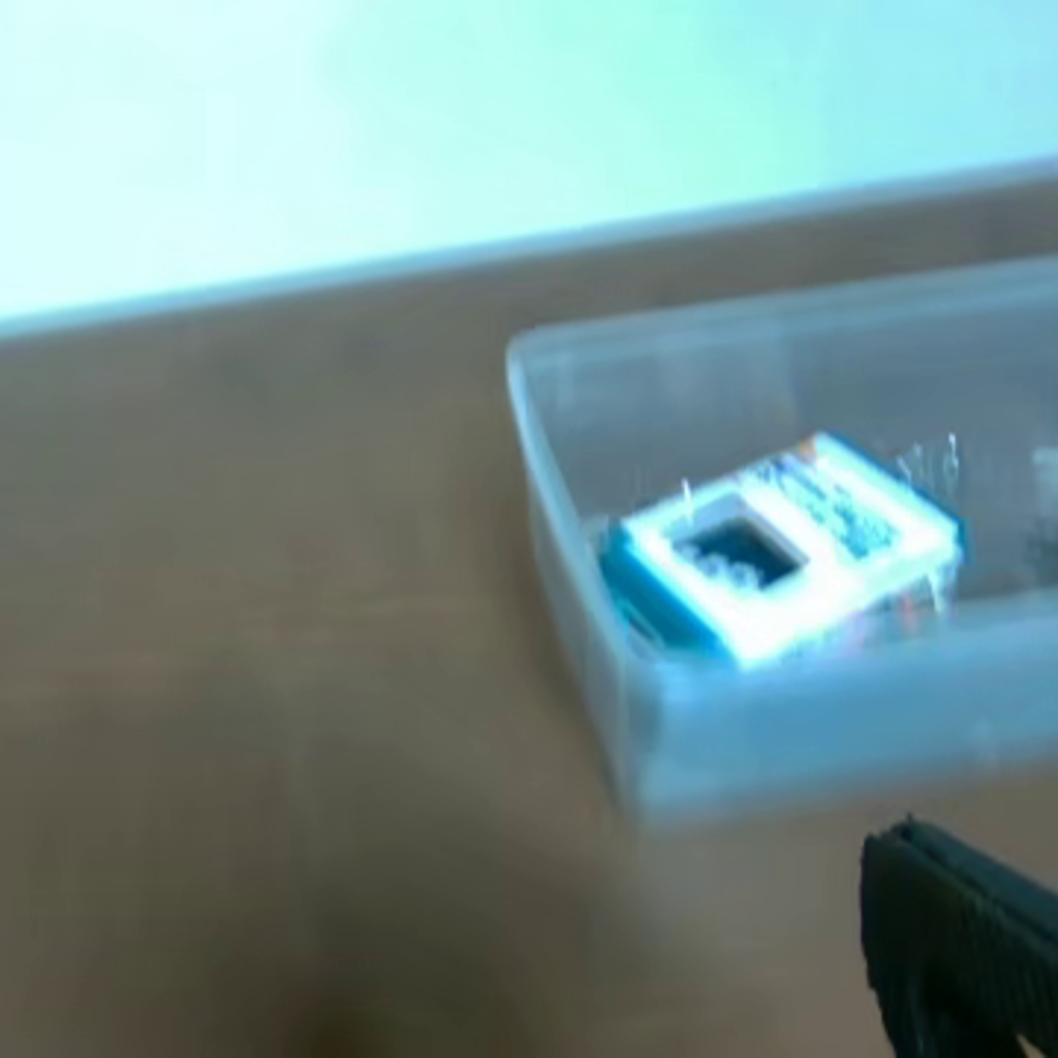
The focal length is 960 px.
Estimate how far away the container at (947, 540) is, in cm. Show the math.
True span ≈ 20.5 cm
Edges: (910, 278), (980, 767)
Span in pixels = √((980 - 910)² + (767 - 278)²) = 494 px
Depth = focal length × true span / span in pixels = 960 × 20.5 / 494 = 39.8 cm
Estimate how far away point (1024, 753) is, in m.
0.35
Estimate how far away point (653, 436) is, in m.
0.45
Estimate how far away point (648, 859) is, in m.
0.33
